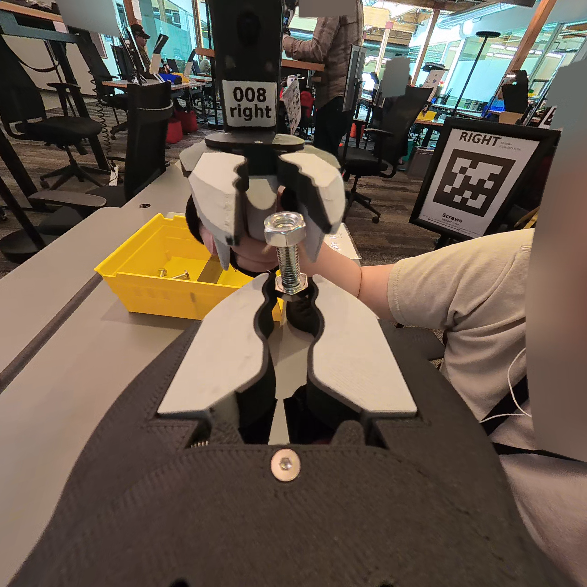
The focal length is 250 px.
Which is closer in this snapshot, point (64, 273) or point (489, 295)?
point (489, 295)

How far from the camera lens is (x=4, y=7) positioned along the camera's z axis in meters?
1.35

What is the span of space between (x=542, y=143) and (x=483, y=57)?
672.6 cm

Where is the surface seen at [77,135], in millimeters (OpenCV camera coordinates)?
(-1772, -1298, 2024)

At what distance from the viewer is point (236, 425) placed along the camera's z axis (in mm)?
70

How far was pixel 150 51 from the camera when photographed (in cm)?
444.3

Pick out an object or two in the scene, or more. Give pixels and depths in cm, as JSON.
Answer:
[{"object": "grey table", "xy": [63, 333], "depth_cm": 40.5}, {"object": "hex nut", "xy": [284, 226], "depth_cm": 10.0}, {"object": "silver bolt", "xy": [288, 265], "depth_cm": 11.3}, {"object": "yellow bin", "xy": [159, 286], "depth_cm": 38.7}]

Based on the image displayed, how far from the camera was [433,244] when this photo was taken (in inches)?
90.83

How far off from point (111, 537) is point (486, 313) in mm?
371

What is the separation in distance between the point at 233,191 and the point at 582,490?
0.39 meters

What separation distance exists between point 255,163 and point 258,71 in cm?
6.3

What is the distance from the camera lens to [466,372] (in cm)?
34.0

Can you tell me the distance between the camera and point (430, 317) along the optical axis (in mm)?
356

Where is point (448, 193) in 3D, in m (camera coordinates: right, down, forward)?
(0.471, -0.305, 0.750)

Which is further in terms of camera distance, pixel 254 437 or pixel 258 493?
pixel 254 437

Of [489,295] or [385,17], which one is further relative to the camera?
[385,17]

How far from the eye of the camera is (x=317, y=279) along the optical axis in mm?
119

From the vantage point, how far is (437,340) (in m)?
0.62
